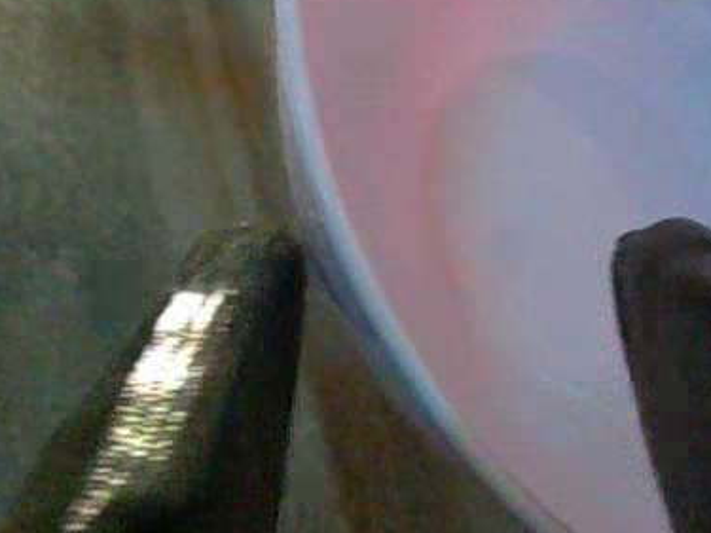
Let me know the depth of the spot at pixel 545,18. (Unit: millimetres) ~159 millimetres
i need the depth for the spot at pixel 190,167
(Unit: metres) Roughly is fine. ~0.16 metres
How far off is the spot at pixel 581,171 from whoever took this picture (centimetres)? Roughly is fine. ~16 centimetres
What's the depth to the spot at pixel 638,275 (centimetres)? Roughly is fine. ~9 centimetres
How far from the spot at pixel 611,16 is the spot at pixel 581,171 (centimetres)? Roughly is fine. ~4 centimetres
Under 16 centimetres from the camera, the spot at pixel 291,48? yes
